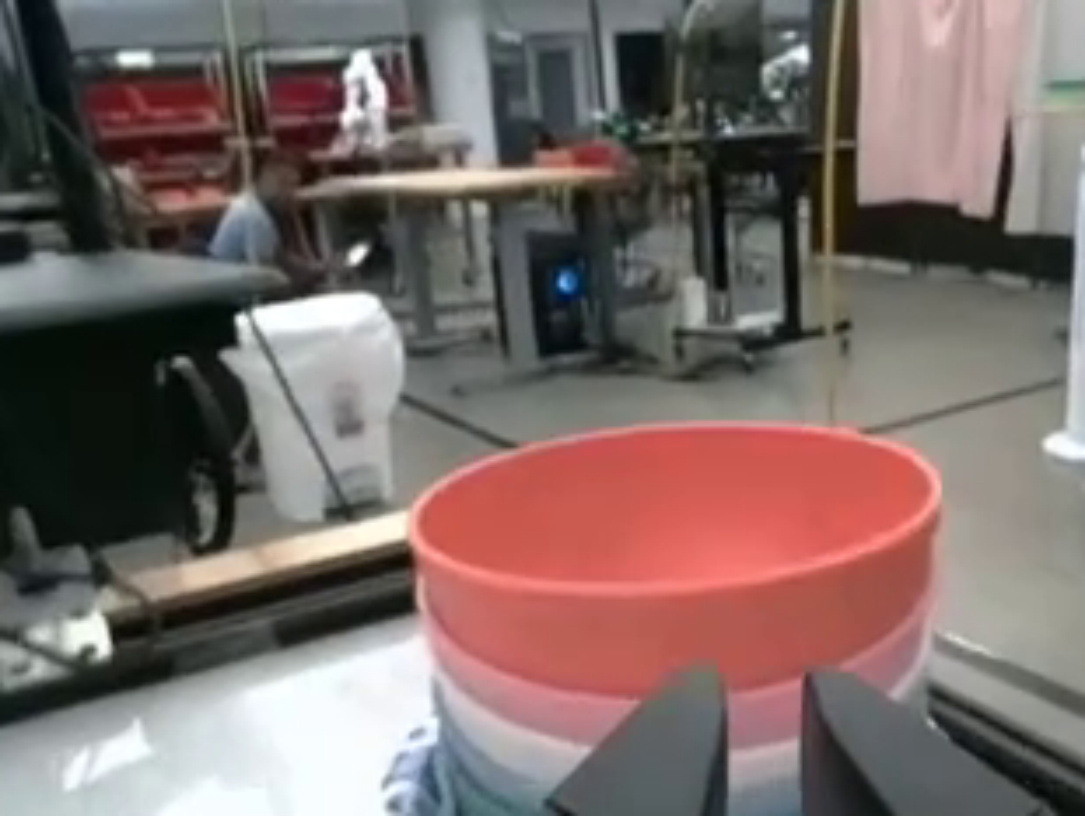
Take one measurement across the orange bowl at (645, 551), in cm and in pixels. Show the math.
True span ≈ 13.6 cm
Edge pixels: (420, 575), (933, 541)
Span in the image = √((933 − 420)² + (575 − 541)²) = 514 px
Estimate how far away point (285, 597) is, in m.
0.664
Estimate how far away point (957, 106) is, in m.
4.421
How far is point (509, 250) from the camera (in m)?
3.854
